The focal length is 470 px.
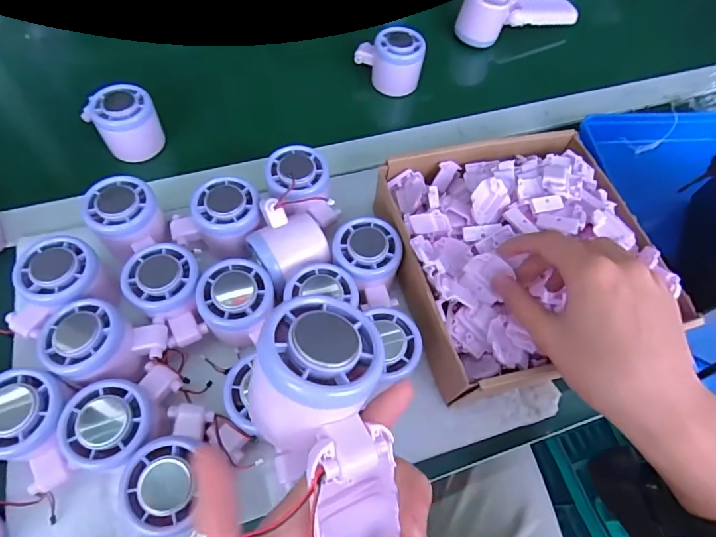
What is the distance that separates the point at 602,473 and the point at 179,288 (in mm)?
311

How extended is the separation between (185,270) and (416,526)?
245 millimetres

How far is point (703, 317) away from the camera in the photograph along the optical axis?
1.158ft

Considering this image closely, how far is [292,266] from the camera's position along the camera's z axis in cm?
36.6

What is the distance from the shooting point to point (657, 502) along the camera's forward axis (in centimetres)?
27.3

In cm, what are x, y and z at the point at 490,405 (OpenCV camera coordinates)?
(10.4, 10.7, 36.6)

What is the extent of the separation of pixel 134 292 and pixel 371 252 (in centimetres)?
17.9

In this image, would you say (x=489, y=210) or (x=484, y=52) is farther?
(x=484, y=52)

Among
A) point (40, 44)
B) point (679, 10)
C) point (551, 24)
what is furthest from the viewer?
point (679, 10)

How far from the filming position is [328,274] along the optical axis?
0.36 metres

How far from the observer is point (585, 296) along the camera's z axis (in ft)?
0.89

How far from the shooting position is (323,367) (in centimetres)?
19.6

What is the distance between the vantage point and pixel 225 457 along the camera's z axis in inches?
12.18

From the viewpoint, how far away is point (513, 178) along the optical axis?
393 millimetres

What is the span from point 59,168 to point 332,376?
2.584ft

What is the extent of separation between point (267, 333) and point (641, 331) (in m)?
0.20

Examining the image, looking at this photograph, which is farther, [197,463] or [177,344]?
[177,344]

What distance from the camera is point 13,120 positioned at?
0.72 meters

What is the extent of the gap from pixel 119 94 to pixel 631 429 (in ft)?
1.61

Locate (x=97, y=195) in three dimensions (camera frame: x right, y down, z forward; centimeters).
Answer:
(-21.0, -5.8, 37.6)

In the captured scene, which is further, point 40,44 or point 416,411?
point 40,44

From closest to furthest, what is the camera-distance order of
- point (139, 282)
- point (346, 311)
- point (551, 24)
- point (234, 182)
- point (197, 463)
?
point (346, 311) < point (197, 463) < point (139, 282) < point (234, 182) < point (551, 24)

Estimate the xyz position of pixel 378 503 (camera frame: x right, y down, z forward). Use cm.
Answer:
(1.0, 11.1, 22.0)
